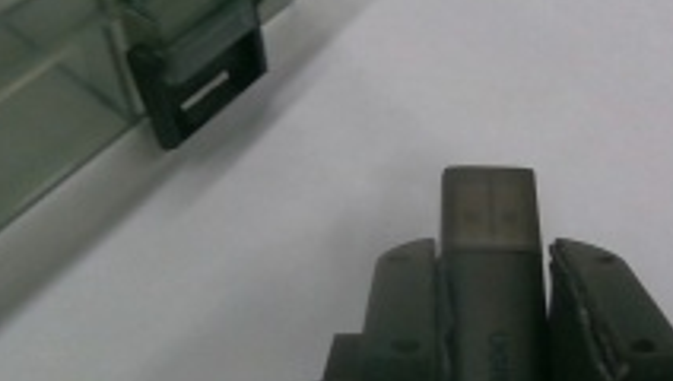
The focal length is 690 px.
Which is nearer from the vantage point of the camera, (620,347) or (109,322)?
(620,347)

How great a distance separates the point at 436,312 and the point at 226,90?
0.072 meters

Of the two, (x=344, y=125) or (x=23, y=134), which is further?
(x=344, y=125)

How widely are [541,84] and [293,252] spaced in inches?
2.90

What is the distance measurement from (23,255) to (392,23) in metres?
0.093

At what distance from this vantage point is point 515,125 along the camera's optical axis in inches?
6.13

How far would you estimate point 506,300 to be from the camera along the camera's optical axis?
93 millimetres

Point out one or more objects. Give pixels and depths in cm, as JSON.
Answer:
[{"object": "dark grey USB stick", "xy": [490, 354], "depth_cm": 8.9}]

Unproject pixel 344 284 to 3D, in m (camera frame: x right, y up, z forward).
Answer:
(0.002, -0.018, 0.132)

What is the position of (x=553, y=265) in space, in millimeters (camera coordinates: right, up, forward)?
(31, -11, 95)

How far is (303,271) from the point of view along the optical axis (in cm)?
13.3

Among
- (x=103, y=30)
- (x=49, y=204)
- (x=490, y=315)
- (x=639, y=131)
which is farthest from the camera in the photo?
(x=639, y=131)

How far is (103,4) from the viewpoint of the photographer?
0.364 ft

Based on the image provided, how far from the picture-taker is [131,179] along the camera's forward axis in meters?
0.140

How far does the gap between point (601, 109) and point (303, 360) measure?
93 mm

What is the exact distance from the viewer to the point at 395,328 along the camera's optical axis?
0.081m

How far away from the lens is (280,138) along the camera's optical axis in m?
0.148

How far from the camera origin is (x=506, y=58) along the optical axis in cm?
16.6
